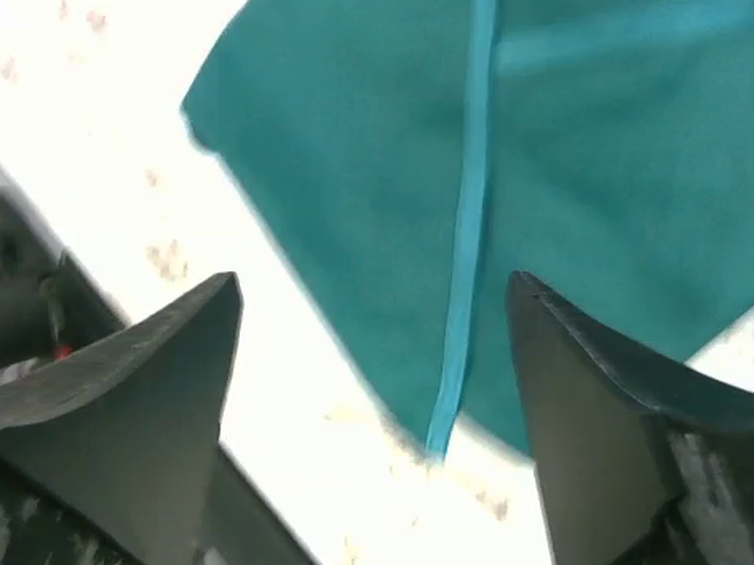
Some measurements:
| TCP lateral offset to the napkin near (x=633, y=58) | 3 inches right |
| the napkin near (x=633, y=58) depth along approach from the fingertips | 3 inches |
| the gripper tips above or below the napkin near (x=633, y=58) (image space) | below |
